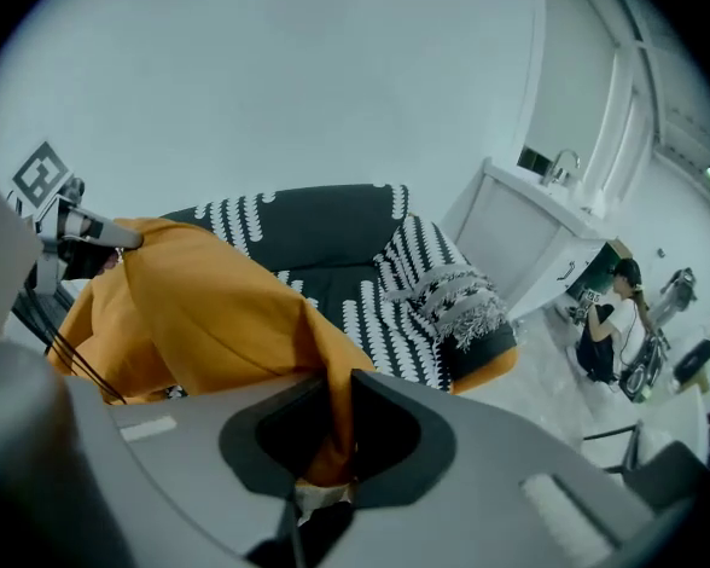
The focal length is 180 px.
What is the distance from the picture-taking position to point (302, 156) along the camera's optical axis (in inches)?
20.88

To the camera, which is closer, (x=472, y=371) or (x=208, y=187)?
(x=472, y=371)

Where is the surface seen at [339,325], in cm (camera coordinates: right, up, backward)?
(-4.5, -12.6, -54.2)

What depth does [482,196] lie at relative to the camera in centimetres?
72.9

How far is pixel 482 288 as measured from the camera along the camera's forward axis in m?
0.427

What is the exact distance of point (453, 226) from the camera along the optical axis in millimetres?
888

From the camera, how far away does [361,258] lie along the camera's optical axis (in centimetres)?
75.1

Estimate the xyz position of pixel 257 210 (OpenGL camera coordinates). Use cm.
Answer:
(-33.1, 25.3, -55.3)

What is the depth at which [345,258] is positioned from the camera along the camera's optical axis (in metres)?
0.737

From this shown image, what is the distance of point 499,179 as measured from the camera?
24.13 inches

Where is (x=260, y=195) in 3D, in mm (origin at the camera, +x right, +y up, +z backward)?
(-330, 315, -558)

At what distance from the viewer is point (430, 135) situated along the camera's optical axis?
547 mm

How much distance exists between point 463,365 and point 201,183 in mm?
1011

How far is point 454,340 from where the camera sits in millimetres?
430

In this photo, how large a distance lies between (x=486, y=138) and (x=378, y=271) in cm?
74.8

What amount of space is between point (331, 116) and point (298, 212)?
337 mm

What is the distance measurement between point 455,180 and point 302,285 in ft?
2.609

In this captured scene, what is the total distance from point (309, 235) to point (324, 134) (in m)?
0.351

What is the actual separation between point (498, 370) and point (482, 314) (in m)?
0.138

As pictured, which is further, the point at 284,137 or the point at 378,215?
the point at 378,215

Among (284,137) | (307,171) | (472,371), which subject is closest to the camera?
(472,371)

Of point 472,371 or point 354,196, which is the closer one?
point 472,371

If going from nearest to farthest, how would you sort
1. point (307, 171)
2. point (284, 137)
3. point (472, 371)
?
point (472, 371), point (284, 137), point (307, 171)
